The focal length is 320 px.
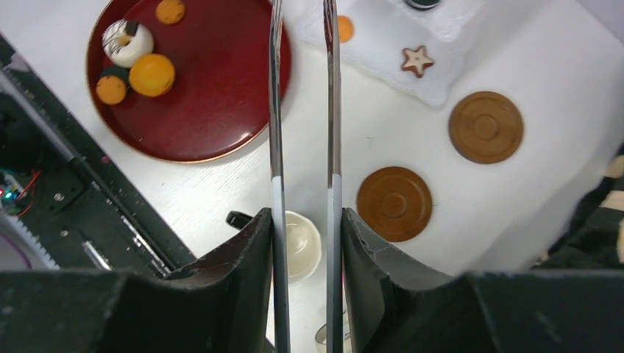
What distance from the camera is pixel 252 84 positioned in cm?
48.1

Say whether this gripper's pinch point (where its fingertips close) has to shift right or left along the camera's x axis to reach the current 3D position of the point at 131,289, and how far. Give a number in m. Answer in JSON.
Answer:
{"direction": "left", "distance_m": 0.018}

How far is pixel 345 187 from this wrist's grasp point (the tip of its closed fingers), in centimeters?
32.6

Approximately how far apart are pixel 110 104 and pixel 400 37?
1.486 ft

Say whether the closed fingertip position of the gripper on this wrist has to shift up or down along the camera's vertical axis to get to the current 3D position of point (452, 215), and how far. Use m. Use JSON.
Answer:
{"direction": "down", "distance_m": 0.038}

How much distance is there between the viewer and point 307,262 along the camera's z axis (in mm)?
363

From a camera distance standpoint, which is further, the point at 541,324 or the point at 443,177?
the point at 443,177

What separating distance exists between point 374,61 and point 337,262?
41.9 centimetres

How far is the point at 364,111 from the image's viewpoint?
0.48 m

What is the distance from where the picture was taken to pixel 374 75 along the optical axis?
0.48m

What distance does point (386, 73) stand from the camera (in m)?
0.48

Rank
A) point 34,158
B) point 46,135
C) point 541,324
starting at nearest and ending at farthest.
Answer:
point 541,324 → point 34,158 → point 46,135

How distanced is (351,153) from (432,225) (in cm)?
15.9

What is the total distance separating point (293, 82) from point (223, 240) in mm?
259

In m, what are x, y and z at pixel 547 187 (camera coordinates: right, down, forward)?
(0.354, 0.014, 0.470)

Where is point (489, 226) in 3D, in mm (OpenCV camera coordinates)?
(264, 72, 466)

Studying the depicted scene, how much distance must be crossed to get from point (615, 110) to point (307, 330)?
1.862 ft

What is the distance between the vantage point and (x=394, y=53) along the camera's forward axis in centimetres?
48.4

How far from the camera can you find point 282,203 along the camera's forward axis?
135 mm

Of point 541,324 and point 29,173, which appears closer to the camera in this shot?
point 541,324

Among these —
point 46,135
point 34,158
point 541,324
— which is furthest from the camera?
point 46,135

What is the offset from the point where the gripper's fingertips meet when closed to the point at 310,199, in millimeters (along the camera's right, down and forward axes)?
(2, 16, 321)

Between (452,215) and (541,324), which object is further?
(452,215)

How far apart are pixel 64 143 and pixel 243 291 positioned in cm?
55.1

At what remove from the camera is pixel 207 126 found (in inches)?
18.74

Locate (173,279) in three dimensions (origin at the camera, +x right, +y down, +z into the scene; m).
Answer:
(-0.030, 0.023, 0.070)

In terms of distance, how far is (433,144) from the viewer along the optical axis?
476 millimetres
